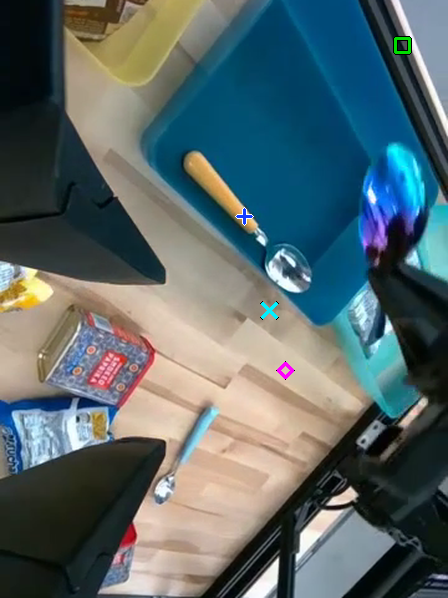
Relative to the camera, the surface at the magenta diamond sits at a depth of 52.2 centimetres.
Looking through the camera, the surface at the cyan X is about 46.8 centimetres away.
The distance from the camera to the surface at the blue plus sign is 39.0 centimetres.
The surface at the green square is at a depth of 38.9 centimetres.
